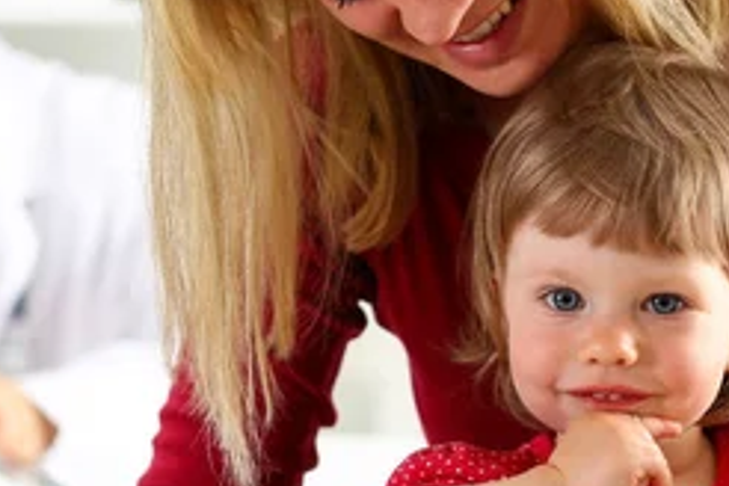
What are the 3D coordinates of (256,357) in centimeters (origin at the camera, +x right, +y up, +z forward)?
(-6, -7, 145)

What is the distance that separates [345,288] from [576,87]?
23 centimetres

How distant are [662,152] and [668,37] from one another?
0.10 metres

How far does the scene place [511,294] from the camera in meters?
1.30

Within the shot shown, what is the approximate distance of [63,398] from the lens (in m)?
2.42

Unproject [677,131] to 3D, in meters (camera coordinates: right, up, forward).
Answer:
(0.16, 0.06, 1.27)

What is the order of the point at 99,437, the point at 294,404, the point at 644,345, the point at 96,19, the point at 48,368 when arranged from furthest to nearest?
the point at 96,19 > the point at 48,368 > the point at 99,437 > the point at 294,404 > the point at 644,345

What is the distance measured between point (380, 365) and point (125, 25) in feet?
3.21

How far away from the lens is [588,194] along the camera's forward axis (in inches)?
49.9

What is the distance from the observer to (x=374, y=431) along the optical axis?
10.1 ft

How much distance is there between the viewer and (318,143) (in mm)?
1440

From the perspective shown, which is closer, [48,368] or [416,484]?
[416,484]

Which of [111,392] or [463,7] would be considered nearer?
[463,7]

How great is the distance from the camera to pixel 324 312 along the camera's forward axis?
1.47m

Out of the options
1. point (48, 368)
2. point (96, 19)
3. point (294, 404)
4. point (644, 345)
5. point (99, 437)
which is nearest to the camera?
point (644, 345)

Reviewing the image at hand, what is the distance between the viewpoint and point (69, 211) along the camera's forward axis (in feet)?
9.31

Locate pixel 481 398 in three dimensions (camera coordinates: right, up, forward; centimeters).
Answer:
(7, -9, 144)

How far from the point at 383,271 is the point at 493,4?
221 millimetres

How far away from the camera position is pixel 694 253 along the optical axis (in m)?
1.26

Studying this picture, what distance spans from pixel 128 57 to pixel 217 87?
93.9 inches

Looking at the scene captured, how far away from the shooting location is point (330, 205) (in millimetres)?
1441

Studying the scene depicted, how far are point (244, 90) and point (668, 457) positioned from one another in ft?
1.08

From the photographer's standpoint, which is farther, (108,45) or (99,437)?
(108,45)
